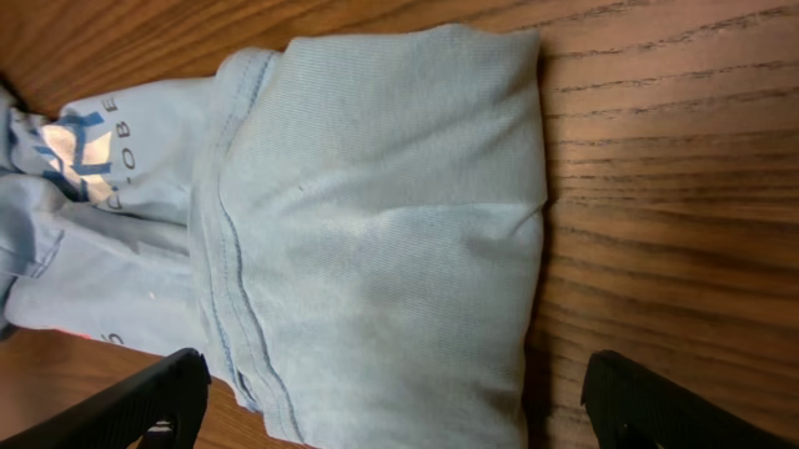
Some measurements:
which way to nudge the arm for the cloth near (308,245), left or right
left
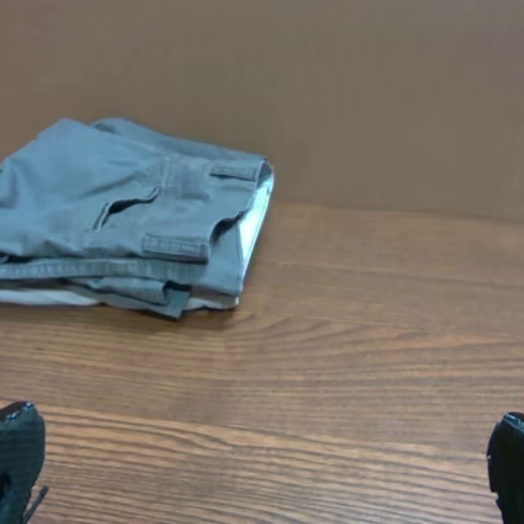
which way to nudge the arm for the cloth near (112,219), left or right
left
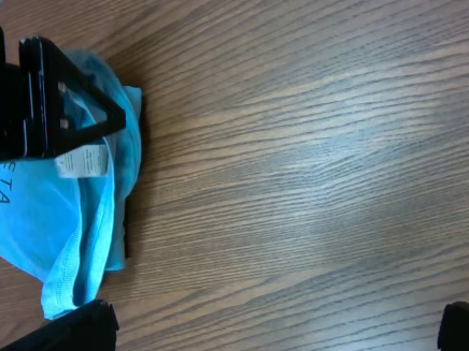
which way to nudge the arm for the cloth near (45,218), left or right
left
